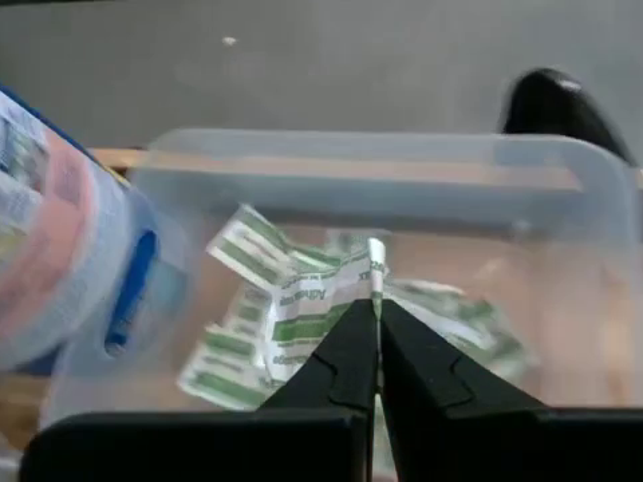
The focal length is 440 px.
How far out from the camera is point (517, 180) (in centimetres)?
20.0

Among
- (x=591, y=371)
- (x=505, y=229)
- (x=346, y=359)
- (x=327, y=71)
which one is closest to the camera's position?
(x=346, y=359)

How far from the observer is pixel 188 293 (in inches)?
9.26

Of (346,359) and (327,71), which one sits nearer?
(346,359)

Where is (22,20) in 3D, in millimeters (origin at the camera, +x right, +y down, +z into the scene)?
(-1208, -890, 1784)

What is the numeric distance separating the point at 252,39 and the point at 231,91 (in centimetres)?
21.3

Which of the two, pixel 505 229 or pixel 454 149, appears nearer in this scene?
pixel 454 149

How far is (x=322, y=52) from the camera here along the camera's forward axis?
1.353 m

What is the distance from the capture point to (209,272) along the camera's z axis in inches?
9.48

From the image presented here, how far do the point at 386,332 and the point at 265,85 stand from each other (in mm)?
1379

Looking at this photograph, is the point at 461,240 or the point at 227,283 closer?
the point at 461,240

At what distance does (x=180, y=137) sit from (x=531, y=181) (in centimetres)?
16.1

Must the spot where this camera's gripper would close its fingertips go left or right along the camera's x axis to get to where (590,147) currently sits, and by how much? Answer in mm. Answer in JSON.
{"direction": "right", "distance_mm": 76}

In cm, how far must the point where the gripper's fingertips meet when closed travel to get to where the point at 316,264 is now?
11.5

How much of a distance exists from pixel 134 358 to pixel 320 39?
1.367 metres

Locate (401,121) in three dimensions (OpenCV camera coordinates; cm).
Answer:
(22.2, -33.2, 119.6)

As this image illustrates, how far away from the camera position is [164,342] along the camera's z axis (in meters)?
0.224

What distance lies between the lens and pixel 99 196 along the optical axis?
178mm

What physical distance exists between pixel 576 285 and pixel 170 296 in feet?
0.634

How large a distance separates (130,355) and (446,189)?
16.7cm

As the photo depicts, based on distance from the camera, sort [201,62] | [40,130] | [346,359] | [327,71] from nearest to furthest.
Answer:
[346,359] → [40,130] → [327,71] → [201,62]

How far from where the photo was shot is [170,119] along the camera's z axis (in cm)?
139.8

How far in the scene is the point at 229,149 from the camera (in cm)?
18.9

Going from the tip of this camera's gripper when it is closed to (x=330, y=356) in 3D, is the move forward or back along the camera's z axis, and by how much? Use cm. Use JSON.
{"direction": "back", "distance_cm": 3.6}

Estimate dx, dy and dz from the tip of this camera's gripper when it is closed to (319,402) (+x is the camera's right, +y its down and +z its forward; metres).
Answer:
(-0.015, 0.004, -0.049)

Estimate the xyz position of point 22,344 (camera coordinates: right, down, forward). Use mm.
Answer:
(-113, 39, 168)

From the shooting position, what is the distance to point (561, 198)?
19.4cm
